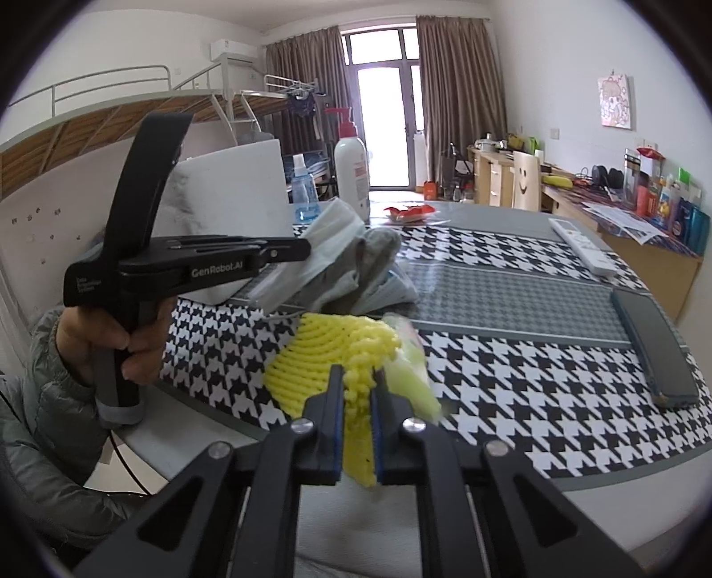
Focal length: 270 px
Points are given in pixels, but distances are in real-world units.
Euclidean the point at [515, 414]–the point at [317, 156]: 12.1 feet
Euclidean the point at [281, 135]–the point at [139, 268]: 13.7 feet
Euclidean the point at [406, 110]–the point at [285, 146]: 5.9 feet
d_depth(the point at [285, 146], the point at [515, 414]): 10.8 feet
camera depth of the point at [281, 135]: 11.0 feet
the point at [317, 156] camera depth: 10.5 feet
